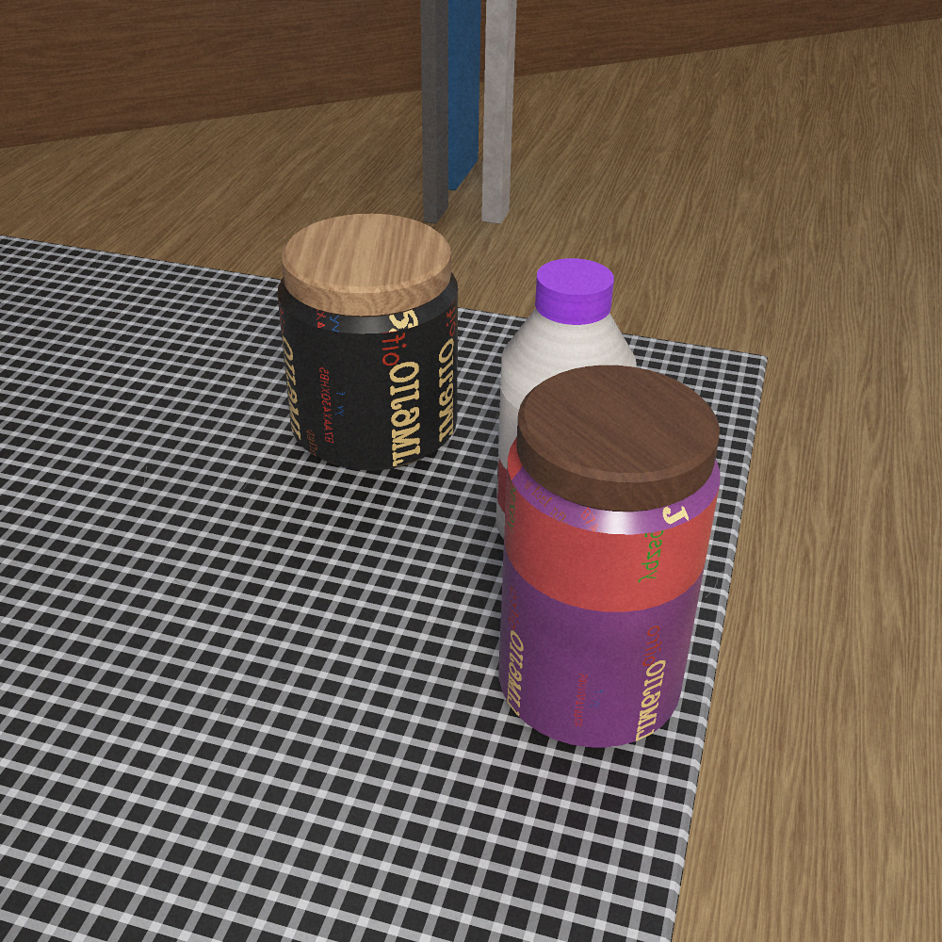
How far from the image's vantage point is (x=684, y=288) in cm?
238.4

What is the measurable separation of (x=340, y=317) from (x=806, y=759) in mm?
1124

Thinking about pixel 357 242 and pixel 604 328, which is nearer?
pixel 604 328

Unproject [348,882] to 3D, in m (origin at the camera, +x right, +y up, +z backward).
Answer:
(-0.040, -0.134, -0.373)

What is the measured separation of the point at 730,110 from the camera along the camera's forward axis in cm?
321.4

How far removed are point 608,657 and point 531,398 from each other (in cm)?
9.1

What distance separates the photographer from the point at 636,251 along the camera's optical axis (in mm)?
2518

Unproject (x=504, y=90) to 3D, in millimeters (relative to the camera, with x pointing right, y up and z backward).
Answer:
(71, 807, -2424)

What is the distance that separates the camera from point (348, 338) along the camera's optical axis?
49.7 centimetres

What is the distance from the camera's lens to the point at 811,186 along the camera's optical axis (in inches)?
110.43

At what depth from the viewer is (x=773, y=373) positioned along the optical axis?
6.982ft

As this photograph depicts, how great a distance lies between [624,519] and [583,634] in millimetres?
49

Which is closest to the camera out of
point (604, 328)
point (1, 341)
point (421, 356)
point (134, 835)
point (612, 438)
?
point (612, 438)

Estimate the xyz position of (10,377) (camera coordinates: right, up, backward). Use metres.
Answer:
(-0.245, 0.050, -0.608)

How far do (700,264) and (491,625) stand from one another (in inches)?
83.71

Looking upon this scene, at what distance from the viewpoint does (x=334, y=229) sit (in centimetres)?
53.0

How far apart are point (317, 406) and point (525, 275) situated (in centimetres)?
194.2

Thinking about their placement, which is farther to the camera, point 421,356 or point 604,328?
point 421,356

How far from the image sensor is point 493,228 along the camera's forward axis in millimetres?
2598

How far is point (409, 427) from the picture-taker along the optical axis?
0.531 metres

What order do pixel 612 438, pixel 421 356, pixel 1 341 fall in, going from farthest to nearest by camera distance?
pixel 1 341, pixel 421 356, pixel 612 438

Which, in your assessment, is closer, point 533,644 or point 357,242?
point 533,644

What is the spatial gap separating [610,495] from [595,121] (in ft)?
9.727
